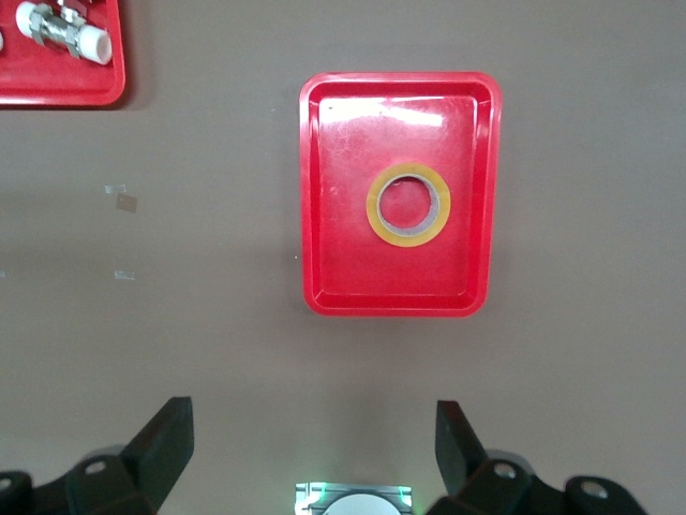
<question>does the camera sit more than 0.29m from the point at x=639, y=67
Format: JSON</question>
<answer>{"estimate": true}</answer>
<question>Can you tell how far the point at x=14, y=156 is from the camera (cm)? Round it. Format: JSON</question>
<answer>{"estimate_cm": 60}</answer>
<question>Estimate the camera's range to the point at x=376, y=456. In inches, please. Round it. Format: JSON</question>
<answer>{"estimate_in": 27}</answer>
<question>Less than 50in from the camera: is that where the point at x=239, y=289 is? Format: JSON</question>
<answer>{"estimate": true}</answer>
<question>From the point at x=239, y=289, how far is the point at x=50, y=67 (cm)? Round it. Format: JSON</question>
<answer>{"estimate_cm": 40}</answer>
